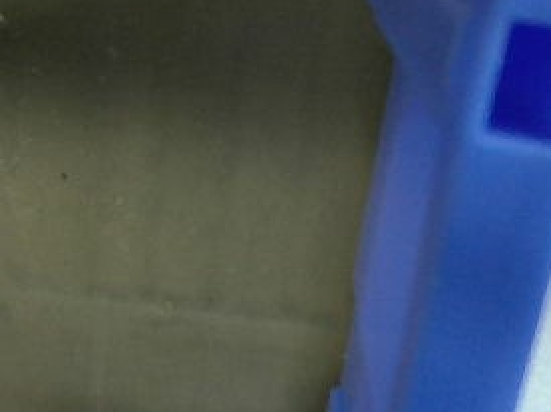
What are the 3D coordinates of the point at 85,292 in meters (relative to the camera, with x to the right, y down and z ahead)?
(-0.046, 0.021, 0.224)

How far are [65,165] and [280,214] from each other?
0.05m

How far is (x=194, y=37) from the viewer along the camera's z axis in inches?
8.13

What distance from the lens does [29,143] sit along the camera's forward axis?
213mm

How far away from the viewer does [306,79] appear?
209 mm

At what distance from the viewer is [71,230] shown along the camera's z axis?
220 millimetres

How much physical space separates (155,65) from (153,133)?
0.02 metres

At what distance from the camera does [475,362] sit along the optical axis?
0.09 metres

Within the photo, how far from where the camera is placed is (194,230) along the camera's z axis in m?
0.22

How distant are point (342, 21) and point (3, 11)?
7.4 cm

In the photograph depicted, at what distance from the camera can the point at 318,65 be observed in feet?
0.68

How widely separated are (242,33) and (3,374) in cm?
10.3

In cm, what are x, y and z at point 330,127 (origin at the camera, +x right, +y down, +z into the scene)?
(1.3, -1.8, 21.2)

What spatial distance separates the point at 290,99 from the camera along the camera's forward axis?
0.21m

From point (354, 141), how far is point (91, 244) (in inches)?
2.62

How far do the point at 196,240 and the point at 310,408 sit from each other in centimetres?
5.3

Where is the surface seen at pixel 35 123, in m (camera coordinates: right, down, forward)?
(-0.054, -0.019, 0.212)

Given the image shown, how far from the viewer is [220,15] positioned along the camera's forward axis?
8.08 inches
